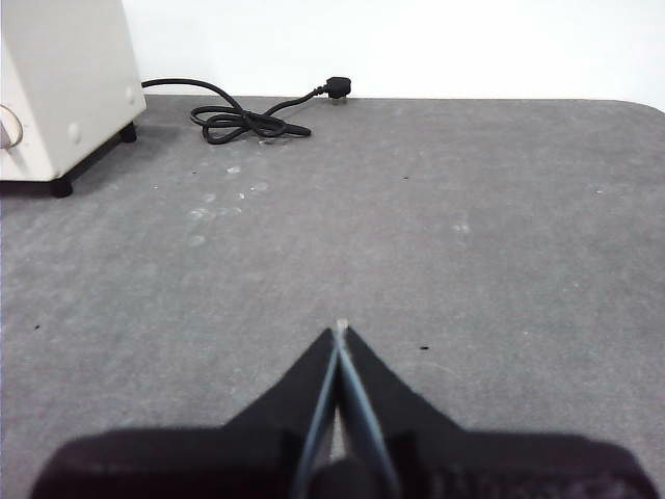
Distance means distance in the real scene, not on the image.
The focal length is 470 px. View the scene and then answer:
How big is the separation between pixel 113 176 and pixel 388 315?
337mm

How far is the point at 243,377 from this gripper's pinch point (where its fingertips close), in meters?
0.15

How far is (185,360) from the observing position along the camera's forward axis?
0.28m

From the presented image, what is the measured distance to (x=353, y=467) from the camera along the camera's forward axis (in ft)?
0.33

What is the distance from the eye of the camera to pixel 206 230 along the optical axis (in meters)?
0.40

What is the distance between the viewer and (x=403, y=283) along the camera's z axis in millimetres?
340

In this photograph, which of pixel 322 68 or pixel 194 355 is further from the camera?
pixel 322 68

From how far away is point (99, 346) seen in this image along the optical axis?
0.939ft

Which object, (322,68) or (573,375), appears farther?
(322,68)

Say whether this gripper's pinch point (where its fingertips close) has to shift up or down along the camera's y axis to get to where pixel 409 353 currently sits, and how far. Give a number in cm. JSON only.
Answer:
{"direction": "down", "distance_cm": 3.8}

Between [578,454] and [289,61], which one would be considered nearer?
[578,454]

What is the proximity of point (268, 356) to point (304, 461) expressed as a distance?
211 mm

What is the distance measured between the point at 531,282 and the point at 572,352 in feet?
0.23

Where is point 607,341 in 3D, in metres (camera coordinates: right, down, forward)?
(0.166, 0.058, 0.294)

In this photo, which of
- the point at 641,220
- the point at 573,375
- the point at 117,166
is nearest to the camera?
the point at 573,375

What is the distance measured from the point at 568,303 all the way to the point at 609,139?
1.148ft

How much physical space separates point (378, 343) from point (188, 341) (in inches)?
4.63

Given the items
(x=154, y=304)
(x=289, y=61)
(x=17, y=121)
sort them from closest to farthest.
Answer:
(x=154, y=304) < (x=17, y=121) < (x=289, y=61)

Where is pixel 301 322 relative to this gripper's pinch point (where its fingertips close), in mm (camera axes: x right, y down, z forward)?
(-25, 23, 172)

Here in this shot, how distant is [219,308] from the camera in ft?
1.04

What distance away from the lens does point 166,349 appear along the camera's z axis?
285mm

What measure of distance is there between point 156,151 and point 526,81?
0.53 m

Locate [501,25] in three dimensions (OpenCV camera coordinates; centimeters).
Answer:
(22.4, -31.1, 65.7)

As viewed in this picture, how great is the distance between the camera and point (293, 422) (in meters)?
0.08

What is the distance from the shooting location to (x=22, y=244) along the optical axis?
37.8cm

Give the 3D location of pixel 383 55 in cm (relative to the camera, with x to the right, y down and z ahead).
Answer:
(6.3, -28.2, 68.9)

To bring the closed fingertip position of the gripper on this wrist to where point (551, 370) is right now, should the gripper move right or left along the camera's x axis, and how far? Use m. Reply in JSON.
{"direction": "right", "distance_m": 0.123}
